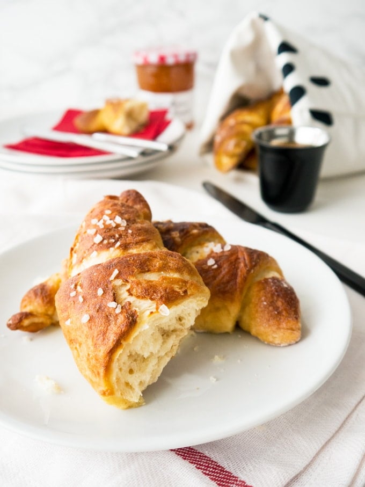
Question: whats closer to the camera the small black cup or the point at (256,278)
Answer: the point at (256,278)

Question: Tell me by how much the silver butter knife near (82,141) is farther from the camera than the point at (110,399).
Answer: 32.1 cm

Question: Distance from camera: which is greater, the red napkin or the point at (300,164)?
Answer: the red napkin

